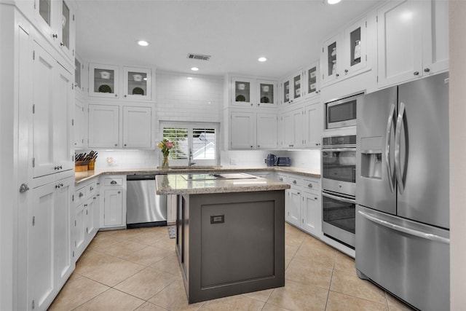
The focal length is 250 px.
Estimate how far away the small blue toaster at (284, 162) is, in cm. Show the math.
Opposite edges: (276, 161), (290, 161)
Actual size ≈ 29.4 cm
Apparent size = 290 − 276 = 14 px
Depth = focal length × actual size / apparent size = 250 × 29.4 / 14 = 525.0 cm
